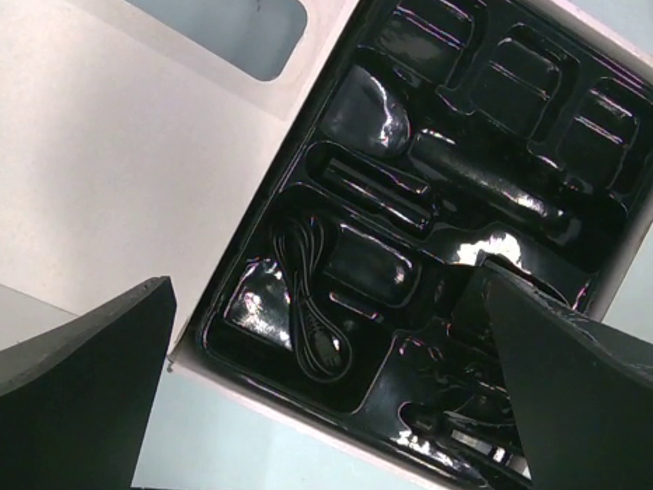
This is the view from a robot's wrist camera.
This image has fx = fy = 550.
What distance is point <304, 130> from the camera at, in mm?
About 289 millimetres.
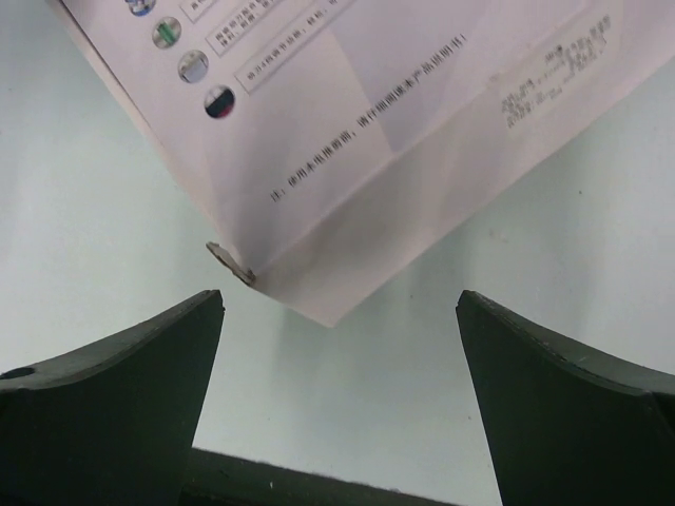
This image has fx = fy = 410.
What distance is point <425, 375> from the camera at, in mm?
About 216 millimetres.
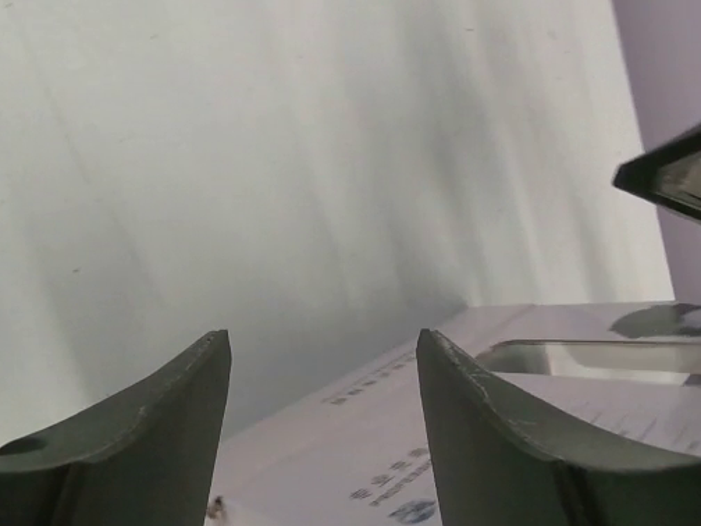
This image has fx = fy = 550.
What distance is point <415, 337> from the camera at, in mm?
About 383 millimetres.
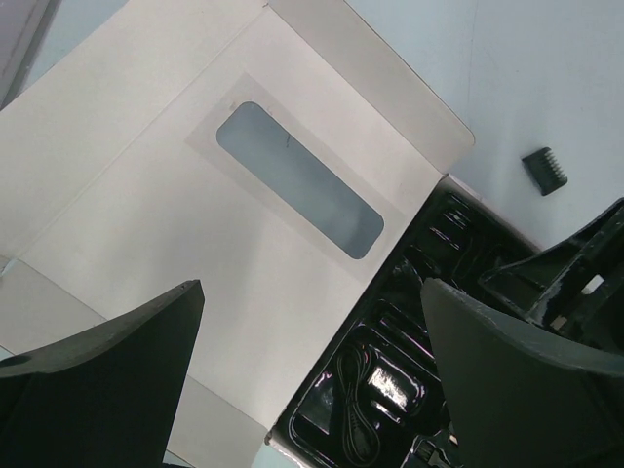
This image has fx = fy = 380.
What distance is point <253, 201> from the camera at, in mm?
About 289 millimetres.
